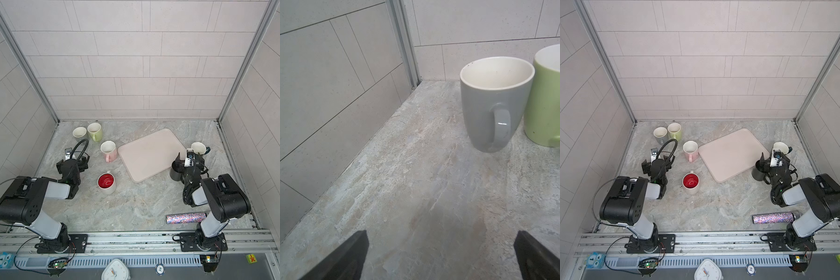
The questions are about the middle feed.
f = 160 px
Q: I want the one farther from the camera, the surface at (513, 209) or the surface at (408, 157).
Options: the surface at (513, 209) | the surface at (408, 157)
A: the surface at (408, 157)
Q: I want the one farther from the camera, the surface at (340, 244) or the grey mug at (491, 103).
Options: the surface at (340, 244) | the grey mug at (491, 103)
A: the surface at (340, 244)
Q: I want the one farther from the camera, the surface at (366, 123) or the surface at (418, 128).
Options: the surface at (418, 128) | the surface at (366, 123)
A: the surface at (366, 123)
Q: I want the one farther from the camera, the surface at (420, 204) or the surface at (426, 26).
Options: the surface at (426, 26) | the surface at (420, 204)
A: the surface at (426, 26)
